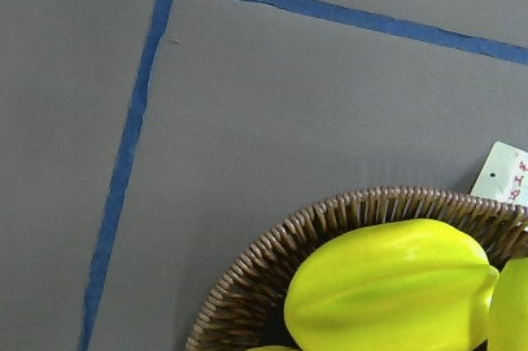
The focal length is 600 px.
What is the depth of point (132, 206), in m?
0.343
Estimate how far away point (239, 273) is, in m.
0.299
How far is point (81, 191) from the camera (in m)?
0.343
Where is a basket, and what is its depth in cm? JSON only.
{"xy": [239, 315], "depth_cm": 31.4}
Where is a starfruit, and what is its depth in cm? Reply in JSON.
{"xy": [389, 299], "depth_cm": 27.1}
